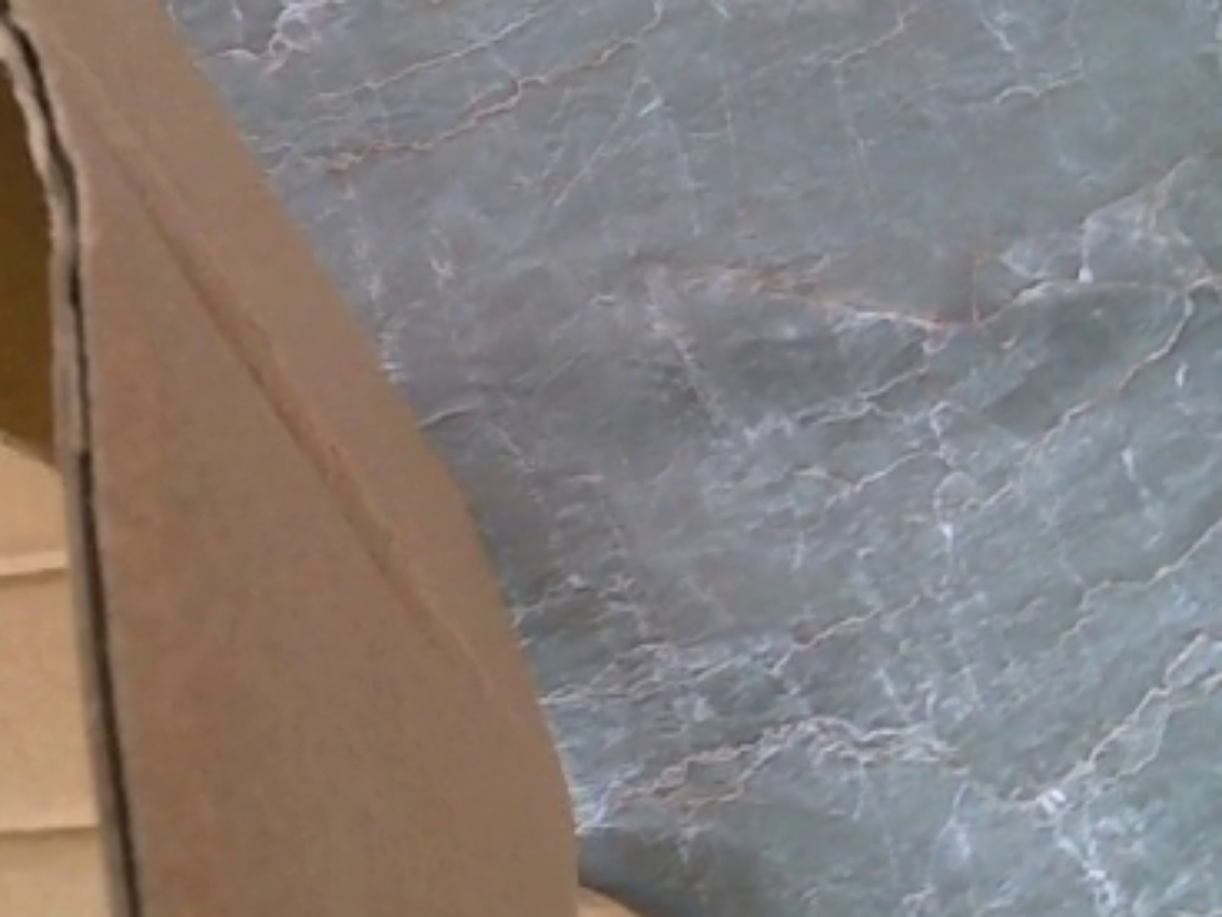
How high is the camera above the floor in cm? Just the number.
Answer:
20.9
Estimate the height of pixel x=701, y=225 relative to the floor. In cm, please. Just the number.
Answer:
0.0
